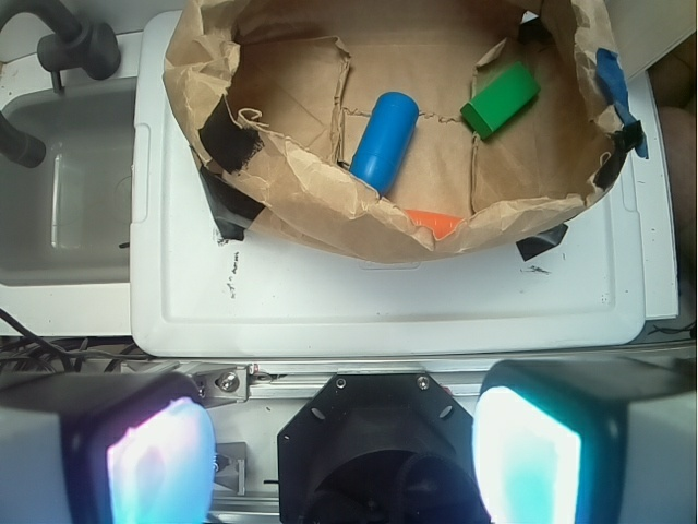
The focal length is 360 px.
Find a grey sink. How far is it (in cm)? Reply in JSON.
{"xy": [65, 186], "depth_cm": 30.5}
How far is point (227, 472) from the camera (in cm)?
26.3
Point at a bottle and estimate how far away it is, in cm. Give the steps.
Location: (384, 140)
Edge pixels: (363, 133), (406, 150)
Size in pixels = √((406 - 363)² + (150 - 133)²) = 46 px
Actual size ≈ 3.3 cm
Depth = focal length · actual size / size in pixels = 360 · 3.3 / 46 = 25.8 cm
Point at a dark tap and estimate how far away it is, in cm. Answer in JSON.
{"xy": [71, 44], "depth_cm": 27.0}
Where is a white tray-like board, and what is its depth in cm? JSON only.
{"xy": [382, 306], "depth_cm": 27.3}
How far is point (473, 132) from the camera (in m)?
0.28
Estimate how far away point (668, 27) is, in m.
0.22
